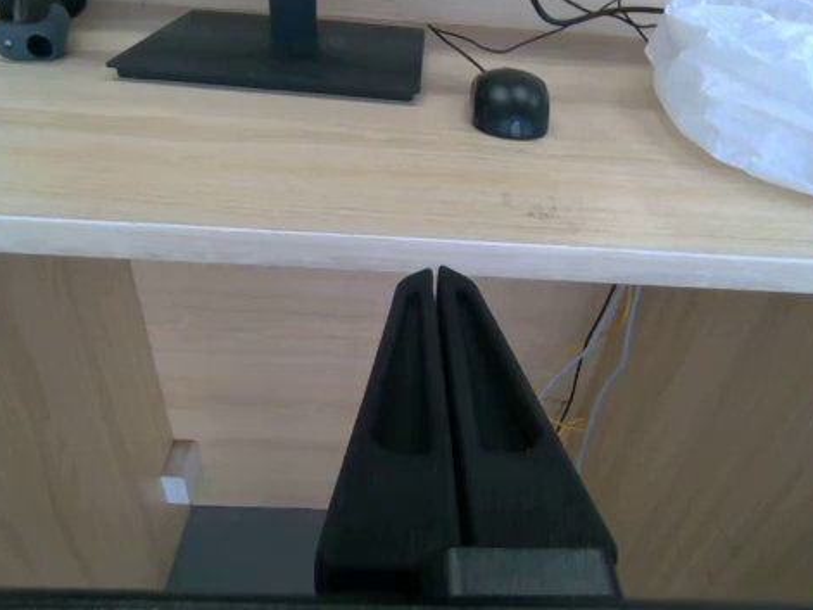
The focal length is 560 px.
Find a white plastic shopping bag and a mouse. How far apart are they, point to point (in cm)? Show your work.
White plastic shopping bag: at (800, 92), depth ≈ 29.6 cm
Mouse: at (508, 90), depth ≈ 35.5 cm
Offset in the image plane ≈ 14.8 cm
Depth offset = 35.5 - 29.6 = 5.9 cm
Distance = √(offset in the image plane² + depth offset²) = √(14.8² + 5.9²) = 15.9 cm
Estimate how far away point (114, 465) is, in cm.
78.6
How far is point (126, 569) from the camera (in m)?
0.851
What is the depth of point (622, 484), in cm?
83.0
